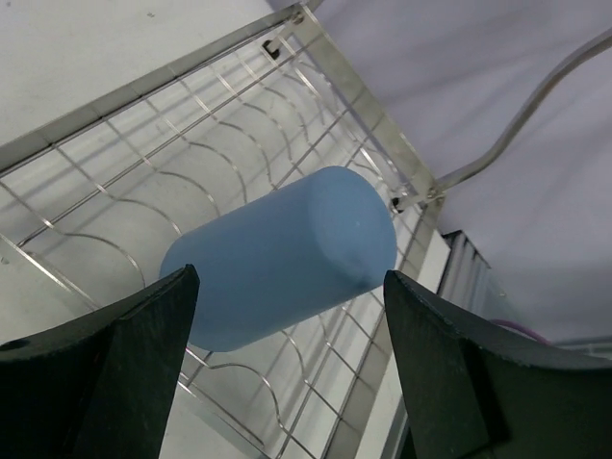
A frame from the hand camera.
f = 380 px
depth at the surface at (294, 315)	17.9 cm
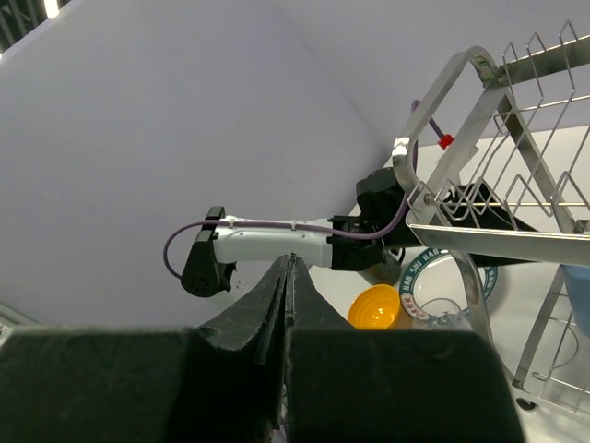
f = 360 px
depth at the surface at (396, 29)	87.2 cm
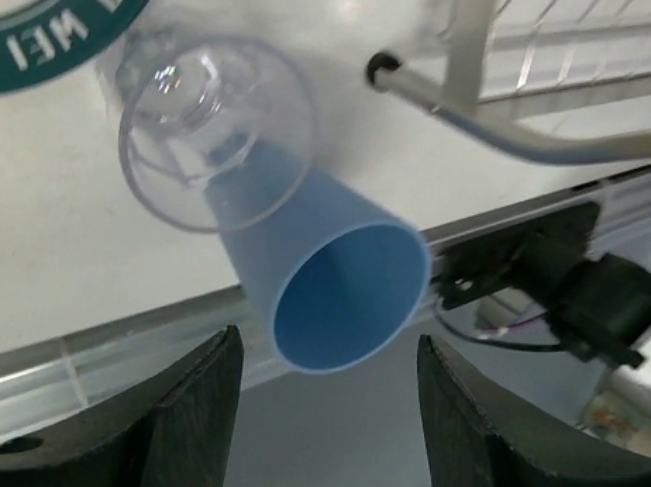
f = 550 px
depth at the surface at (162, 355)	38.3 cm
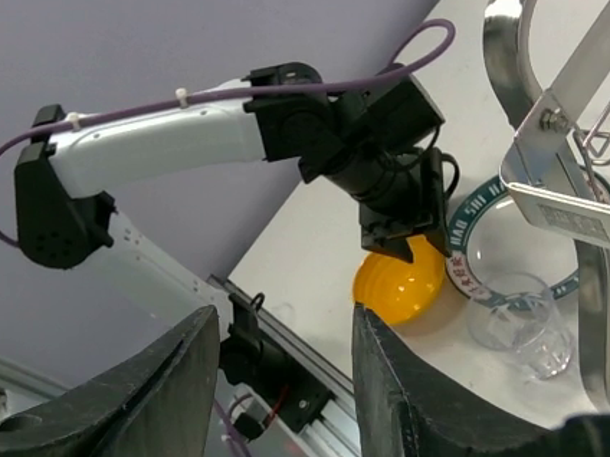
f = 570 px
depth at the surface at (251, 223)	102.7 cm
